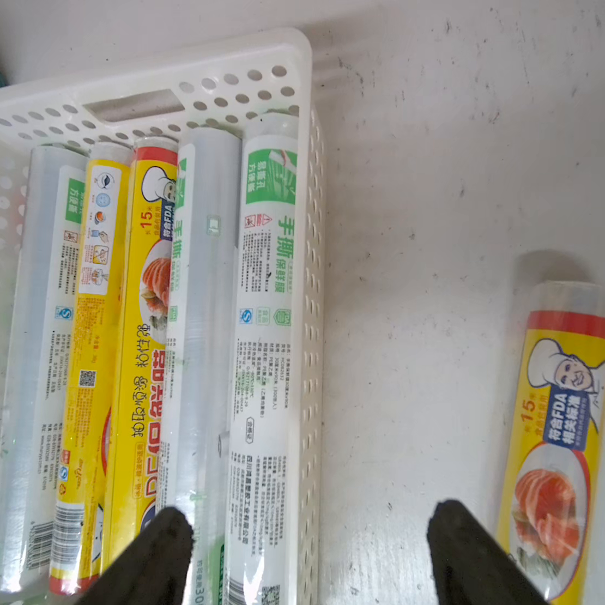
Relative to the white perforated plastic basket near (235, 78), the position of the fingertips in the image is lower.
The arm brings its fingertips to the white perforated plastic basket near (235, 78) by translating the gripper 40 mm left, 111 mm up and 190 mm forward.
